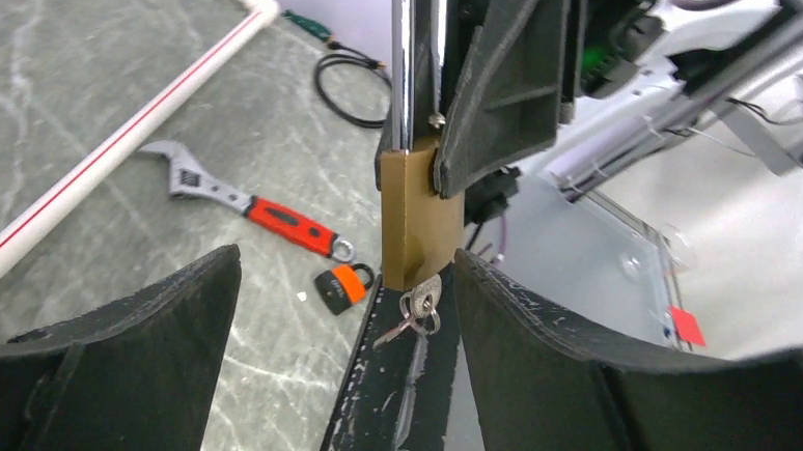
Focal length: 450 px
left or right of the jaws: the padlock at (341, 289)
left
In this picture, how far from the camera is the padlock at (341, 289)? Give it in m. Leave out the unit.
0.472
